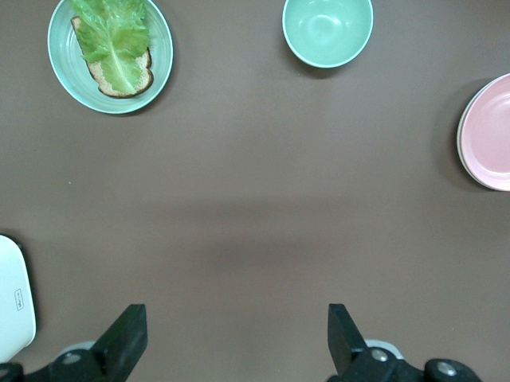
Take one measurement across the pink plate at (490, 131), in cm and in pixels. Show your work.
Actual size ≈ 16.1 cm
Opposite edges: (483, 87), (483, 185)
Size in pixels = 185 − 87 = 98 px
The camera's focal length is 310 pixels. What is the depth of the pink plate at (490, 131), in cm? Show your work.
Depth = focal length × actual size ÷ size in pixels = 310 × 16.1 ÷ 98 = 50.9 cm
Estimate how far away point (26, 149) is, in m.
0.54
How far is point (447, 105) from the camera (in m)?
0.52
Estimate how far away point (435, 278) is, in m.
0.58
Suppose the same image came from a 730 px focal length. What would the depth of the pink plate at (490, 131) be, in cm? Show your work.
Depth = focal length × actual size ÷ size in pixels = 730 × 16.1 ÷ 98 = 119.9 cm
